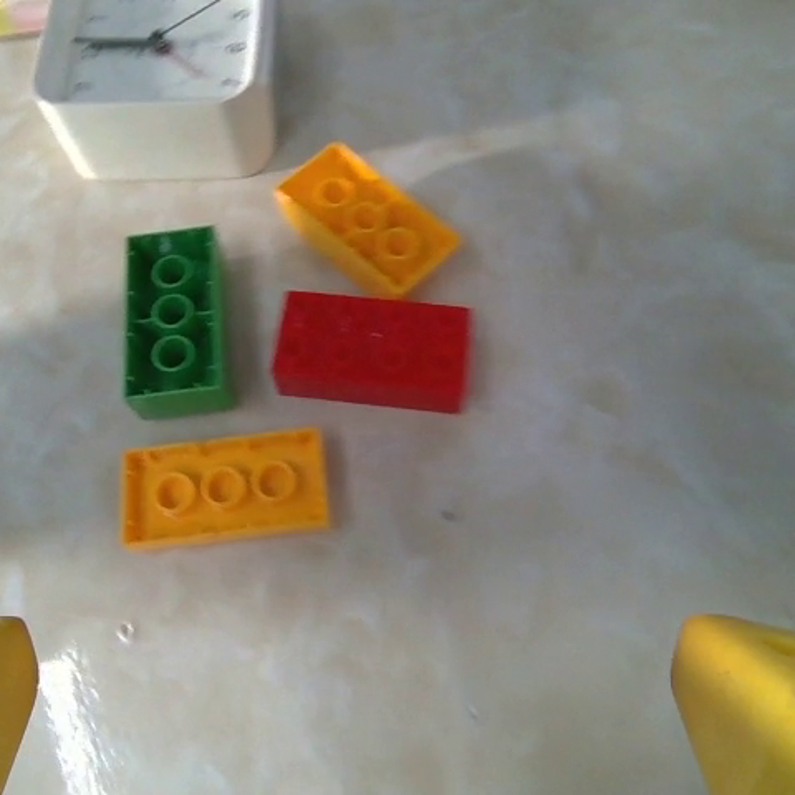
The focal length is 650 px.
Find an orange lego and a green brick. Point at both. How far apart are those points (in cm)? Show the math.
Orange lego: at (240, 487), depth ≈ 20.4 cm
Green brick: at (178, 373), depth ≈ 21.0 cm
Gap across the image ≈ 4.2 cm
Depth gap = 21.0 - 20.4 = 0.6 cm
Total distance = √(gap across the image² + depth gap²) = √(4.2² + 0.6²) = 4.2 cm
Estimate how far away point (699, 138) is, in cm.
26.5
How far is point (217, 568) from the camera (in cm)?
20.7
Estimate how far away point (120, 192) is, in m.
0.266
